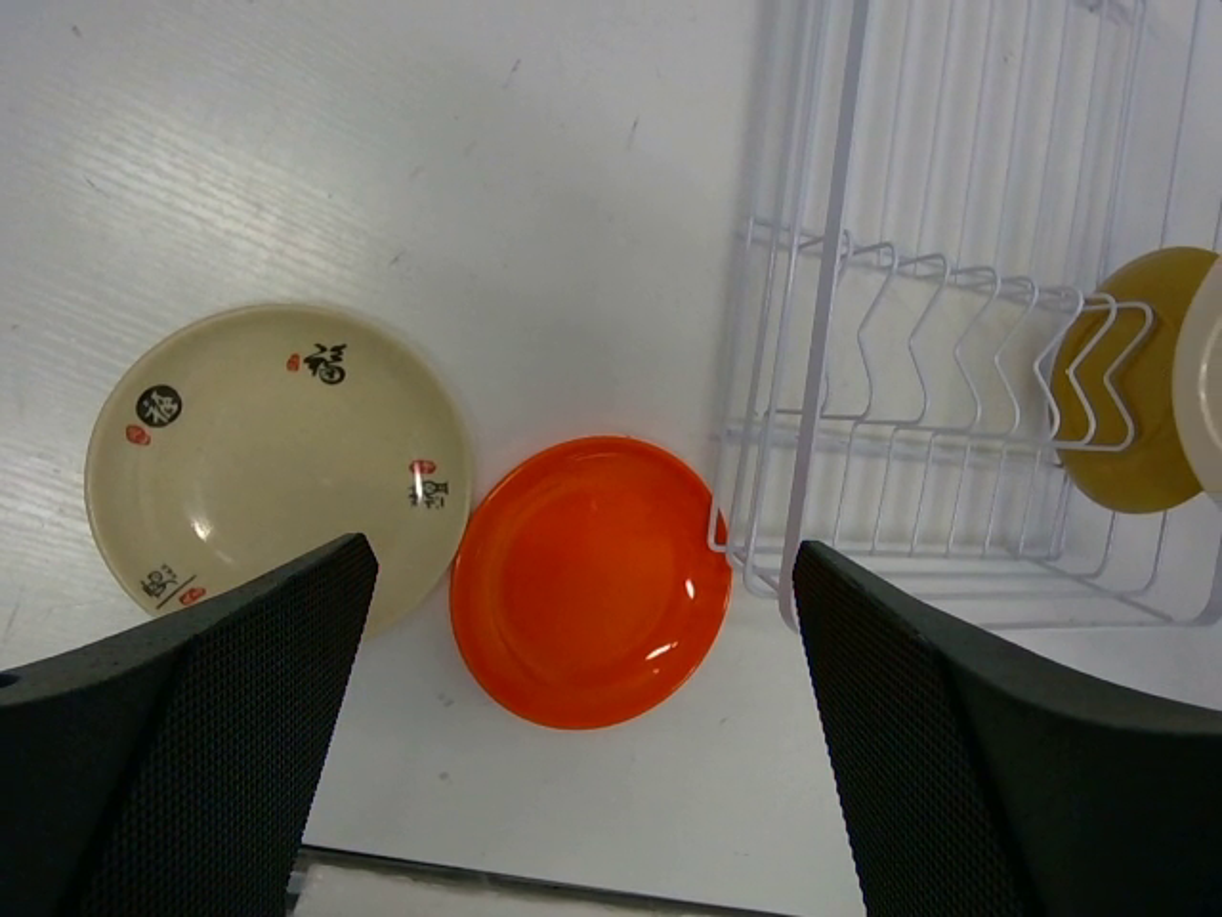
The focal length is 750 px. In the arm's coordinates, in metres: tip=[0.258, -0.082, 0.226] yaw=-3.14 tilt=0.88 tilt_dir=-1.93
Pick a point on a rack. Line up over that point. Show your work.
Rack: at (948, 138)
Going straight down, the gripper lands at: (419, 466)
Gap right in the picture ≈ 0.303 m
Gap up in the picture ≈ 0.188 m
Picture right, in the arm's axes = (cos(yaw), sin(yaw)) = (cos(-3.14), sin(-3.14)) = (-1.000, -0.002)
Picture up, in the arm's axes = (-sin(yaw), cos(yaw)) = (0.002, -1.000)
Move = gap right · picture right + gap up · picture up = 0.303 · (-1.000, -0.002) + 0.188 · (0.002, -1.000) = (-0.303, -0.189) m
Target = tip + move = (0.258, -0.082) + (-0.303, -0.189) = (-0.045, -0.271) m
Distance to move = √((-0.303)² + (-0.189)²) = 0.357 m
Lined up before the move (within 0.02 m)? 0.357 ≥ 0.02, so no
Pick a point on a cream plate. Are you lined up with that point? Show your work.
Cream plate: at (273, 430)
Going straight down, the gripper lands at: (419, 466)
Gap right in the picture ≈ -0.061 m
Gap up in the picture ≈ 0.016 m
Picture right, in the arm's axes = (cos(yaw), sin(yaw)) = (cos(-3.14), sin(-3.14)) = (-1.000, -0.002)
Picture up, in the arm's axes = (-sin(yaw), cos(yaw)) = (0.002, -1.000)
Move = gap right · picture right + gap up · picture up = -0.061 · (-1.000, -0.002) + 0.016 · (0.002, -1.000) = (0.061, -0.016) m
Target = tip + move = (0.258, -0.082) + (0.061, -0.016) = (0.319, -0.098) m
Distance to move = √(0.061² + (-0.016)²) = 0.063 m
Lined up (within 0.02 m)? 0.063 ≥ 0.02, so no
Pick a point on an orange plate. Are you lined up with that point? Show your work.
Orange plate: at (592, 587)
Going straight down, the gripper lands at: (419, 466)
Gap right in the picture ≈ 0.087 m
Gap up in the picture ≈ -0.063 m
Picture right, in the arm's axes = (cos(yaw), sin(yaw)) = (cos(-3.14), sin(-3.14)) = (-1.000, -0.002)
Picture up, in the arm's axes = (-sin(yaw), cos(yaw)) = (0.002, -1.000)
Move = gap right · picture right + gap up · picture up = 0.087 · (-1.000, -0.002) + (-0.063) · (0.002, -1.000) = (-0.087, 0.063) m
Target = tip + move = (0.258, -0.082) + (-0.087, 0.063) = (0.171, -0.019) m
Distance to move = √((-0.087)² + 0.063²) = 0.107 m
Lined up (within 0.02 m)? 0.107 ≥ 0.02, so no
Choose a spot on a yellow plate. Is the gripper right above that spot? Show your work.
Yellow plate: at (1142, 478)
Going straight down, the gripper lands at: (419, 466)
Gap right in the picture ≈ 0.375 m
Gap up in the picture ≈ -0.007 m
Picture right, in the arm's axes = (cos(yaw), sin(yaw)) = (cos(-3.14), sin(-3.14)) = (-1.000, -0.002)
Picture up, in the arm's axes = (-sin(yaw), cos(yaw)) = (0.002, -1.000)
Move = gap right · picture right + gap up · picture up = 0.375 · (-1.000, -0.002) + (-0.007) · (0.002, -1.000) = (-0.375, 0.006) m
Target = tip + move = (0.258, -0.082) + (-0.375, 0.006) = (-0.117, -0.076) m
Distance to move = √((-0.375)² + 0.006²) = 0.375 m
Lined up (within 0.02 m)? 0.375 ≥ 0.02, so no
